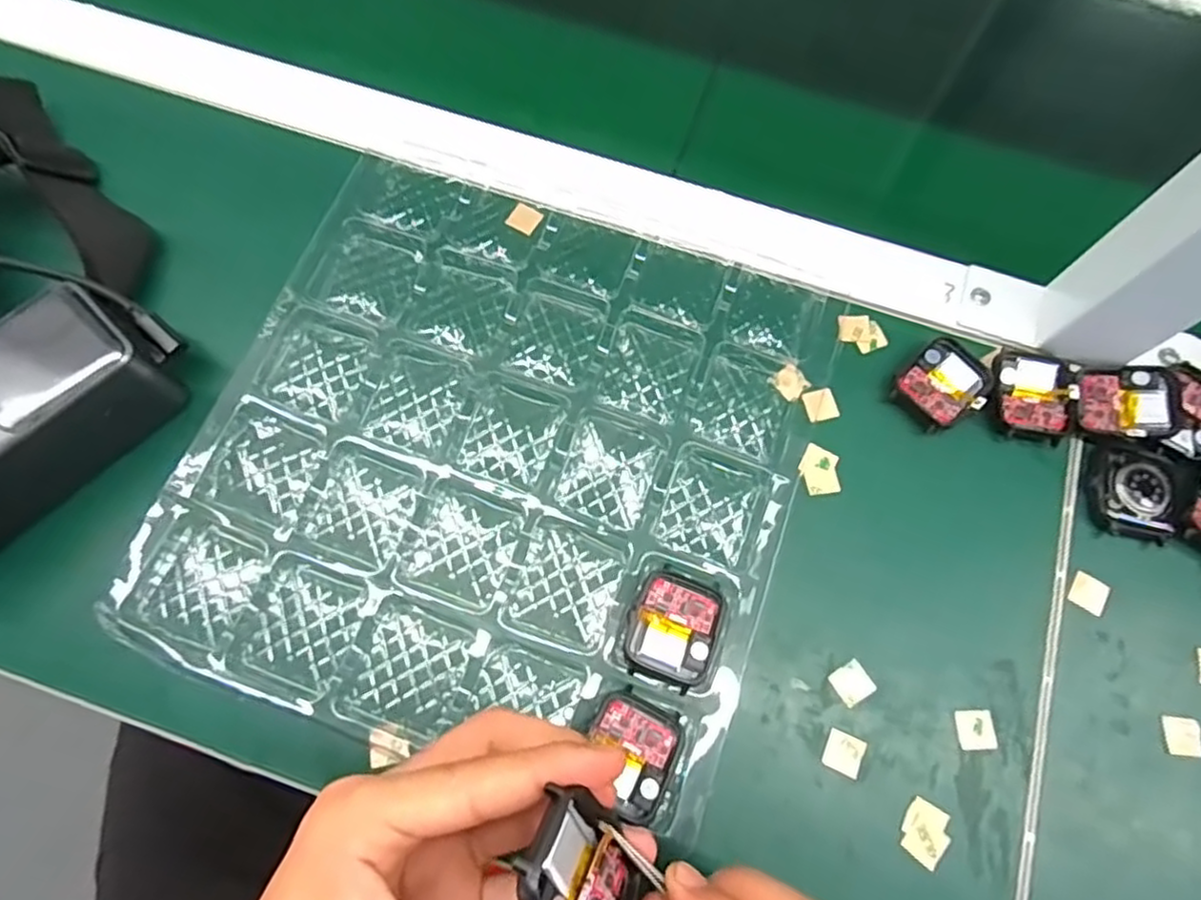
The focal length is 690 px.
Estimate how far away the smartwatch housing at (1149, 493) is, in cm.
32.3
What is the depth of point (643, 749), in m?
0.273
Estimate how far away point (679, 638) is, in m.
0.291
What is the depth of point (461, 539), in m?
0.313
